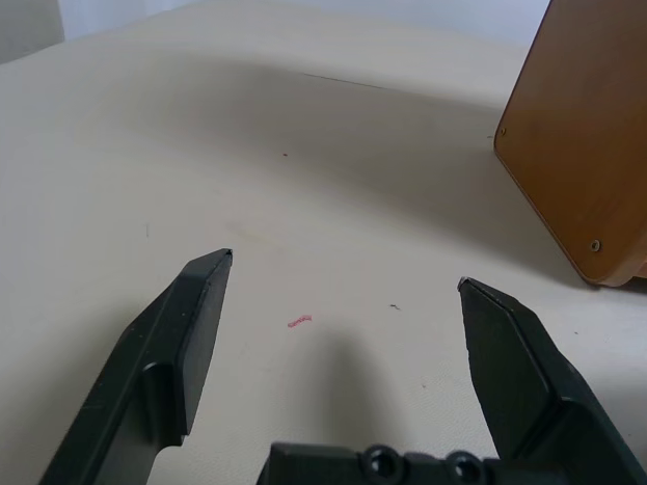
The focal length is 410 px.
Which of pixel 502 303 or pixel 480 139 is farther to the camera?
pixel 480 139

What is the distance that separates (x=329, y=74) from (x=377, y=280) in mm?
254

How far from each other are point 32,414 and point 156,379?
6.0 cm

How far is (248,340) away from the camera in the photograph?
5.11 inches

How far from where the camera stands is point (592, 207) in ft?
0.586

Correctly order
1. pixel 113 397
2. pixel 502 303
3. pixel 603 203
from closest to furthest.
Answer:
pixel 113 397, pixel 502 303, pixel 603 203

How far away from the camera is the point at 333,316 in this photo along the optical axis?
0.141m

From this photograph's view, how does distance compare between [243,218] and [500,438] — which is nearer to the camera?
[500,438]

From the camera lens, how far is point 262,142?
0.772 ft

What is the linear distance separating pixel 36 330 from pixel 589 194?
0.218 meters

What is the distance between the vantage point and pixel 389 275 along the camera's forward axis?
0.161m

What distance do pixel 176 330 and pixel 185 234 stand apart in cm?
9.9

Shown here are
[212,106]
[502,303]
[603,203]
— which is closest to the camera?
[502,303]

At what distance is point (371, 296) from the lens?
151 mm

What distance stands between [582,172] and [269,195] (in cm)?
14.5

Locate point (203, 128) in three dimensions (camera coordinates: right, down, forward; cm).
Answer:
(-7.1, -6.8, 24.2)

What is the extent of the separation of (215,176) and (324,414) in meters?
0.130

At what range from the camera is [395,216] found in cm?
19.5

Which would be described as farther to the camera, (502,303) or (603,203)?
(603,203)

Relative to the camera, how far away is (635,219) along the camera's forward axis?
0.157 m

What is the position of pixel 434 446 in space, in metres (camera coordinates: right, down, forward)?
(0.030, 0.055, 0.110)

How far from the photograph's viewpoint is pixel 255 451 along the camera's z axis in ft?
0.338

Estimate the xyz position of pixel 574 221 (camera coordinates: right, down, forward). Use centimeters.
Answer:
(11.6, -1.0, 18.8)
